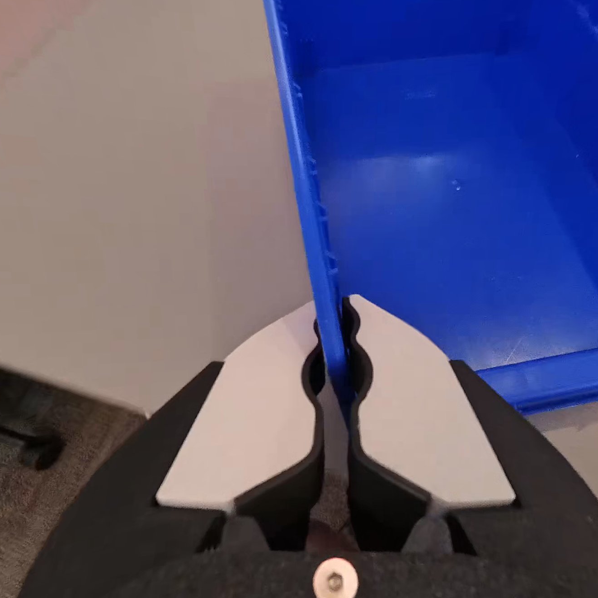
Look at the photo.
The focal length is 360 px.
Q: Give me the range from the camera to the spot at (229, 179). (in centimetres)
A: Roughly 25.8 cm.
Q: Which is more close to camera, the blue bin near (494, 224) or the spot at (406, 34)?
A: The blue bin near (494, 224).
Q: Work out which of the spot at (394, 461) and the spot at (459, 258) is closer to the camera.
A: The spot at (394, 461).
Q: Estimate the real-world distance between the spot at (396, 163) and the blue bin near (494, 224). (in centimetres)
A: Roughly 7.8 cm.
